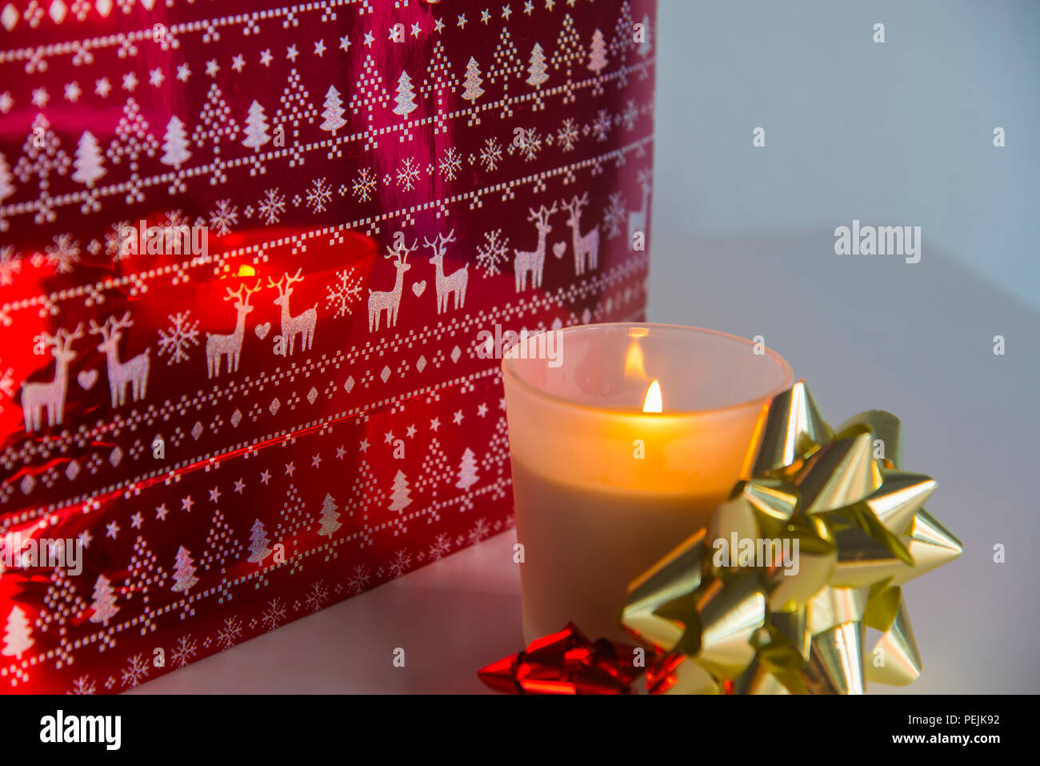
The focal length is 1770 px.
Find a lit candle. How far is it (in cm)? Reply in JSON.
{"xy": [621, 455], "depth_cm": 39.7}
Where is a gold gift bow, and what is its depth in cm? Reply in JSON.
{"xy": [828, 581], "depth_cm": 38.1}
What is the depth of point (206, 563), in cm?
43.6
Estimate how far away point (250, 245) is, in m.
0.421
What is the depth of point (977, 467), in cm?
52.7
